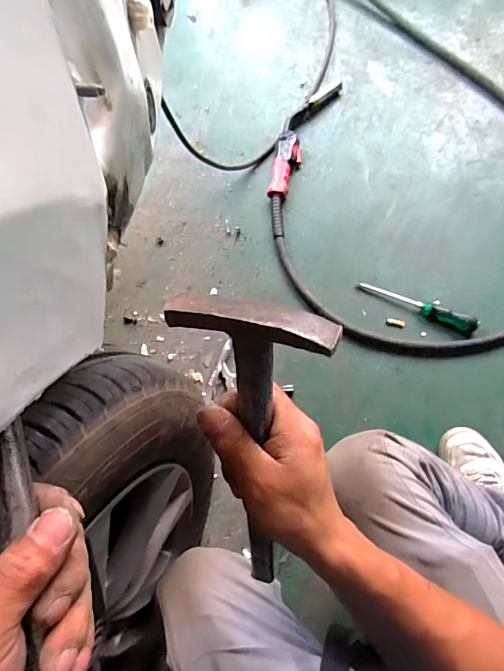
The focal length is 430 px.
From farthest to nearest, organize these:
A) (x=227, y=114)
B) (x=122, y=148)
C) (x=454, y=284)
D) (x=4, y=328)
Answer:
(x=227, y=114) → (x=454, y=284) → (x=122, y=148) → (x=4, y=328)

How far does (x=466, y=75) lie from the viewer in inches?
46.57

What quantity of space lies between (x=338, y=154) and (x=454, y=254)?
368 millimetres

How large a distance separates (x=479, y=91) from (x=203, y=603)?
4.300 ft

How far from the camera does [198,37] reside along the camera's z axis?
1.319 m

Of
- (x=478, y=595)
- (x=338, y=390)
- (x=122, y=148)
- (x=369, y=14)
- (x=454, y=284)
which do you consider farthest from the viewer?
(x=369, y=14)

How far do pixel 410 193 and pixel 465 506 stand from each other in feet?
2.531

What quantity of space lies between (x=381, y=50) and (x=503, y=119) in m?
0.360

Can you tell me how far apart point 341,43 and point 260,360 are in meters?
1.276

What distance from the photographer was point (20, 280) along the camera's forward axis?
0.607 feet

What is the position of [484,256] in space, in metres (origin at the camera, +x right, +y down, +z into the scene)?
(0.516, -0.163, 0.966)

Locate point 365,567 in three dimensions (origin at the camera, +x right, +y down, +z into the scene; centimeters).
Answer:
(7.7, 15.9, 26.5)

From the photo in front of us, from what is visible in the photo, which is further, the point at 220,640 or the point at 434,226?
the point at 434,226

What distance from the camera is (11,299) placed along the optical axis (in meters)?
0.182

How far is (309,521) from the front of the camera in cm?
26.0

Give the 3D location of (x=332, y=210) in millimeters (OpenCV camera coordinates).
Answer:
(188, -268, 1032)

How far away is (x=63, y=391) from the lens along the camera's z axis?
1.060 feet

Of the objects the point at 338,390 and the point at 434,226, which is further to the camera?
the point at 434,226

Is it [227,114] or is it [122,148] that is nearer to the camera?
[122,148]

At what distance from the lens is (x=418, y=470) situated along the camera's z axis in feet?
1.458

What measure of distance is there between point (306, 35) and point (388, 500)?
128.1 centimetres

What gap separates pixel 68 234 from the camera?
8.21 inches

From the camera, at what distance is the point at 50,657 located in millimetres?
179
